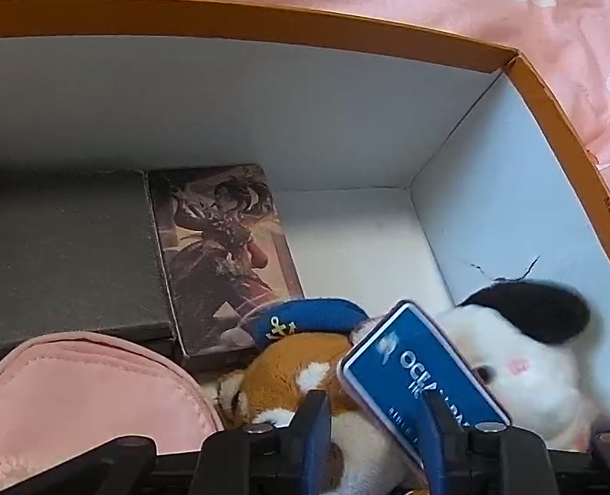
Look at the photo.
spatial distance the blue card near x=420, y=373 to the spot at pixel x=83, y=44 (mm) = 157
open orange-rimmed box pixel = x=161, y=11
the spot at pixel x=444, y=155 depth (mm) = 298
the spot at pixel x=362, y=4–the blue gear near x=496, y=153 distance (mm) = not in frame
